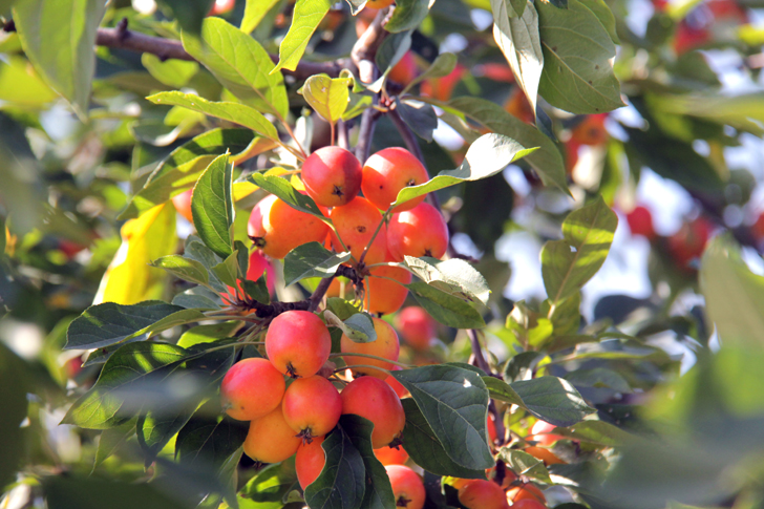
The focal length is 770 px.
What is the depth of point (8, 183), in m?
0.177
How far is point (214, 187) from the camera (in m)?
0.311
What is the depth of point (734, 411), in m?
0.166
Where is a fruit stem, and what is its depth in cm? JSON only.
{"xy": [369, 357], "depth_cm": 31.0}
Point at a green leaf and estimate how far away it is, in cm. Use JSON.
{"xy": [471, 166], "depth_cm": 28.9}
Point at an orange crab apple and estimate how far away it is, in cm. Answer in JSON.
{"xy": [375, 408], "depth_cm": 29.1}
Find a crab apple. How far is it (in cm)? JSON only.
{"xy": [282, 227], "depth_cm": 33.0}
